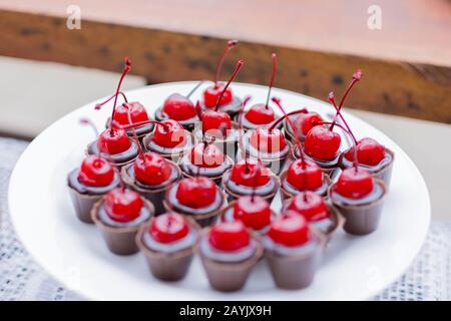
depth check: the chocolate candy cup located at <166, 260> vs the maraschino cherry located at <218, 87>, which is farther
the maraschino cherry

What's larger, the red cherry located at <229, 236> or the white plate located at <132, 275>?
the white plate

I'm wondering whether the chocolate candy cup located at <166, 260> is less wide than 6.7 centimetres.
yes

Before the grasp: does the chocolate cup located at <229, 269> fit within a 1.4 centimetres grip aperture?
no

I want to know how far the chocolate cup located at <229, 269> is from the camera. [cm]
about 48.6 centimetres

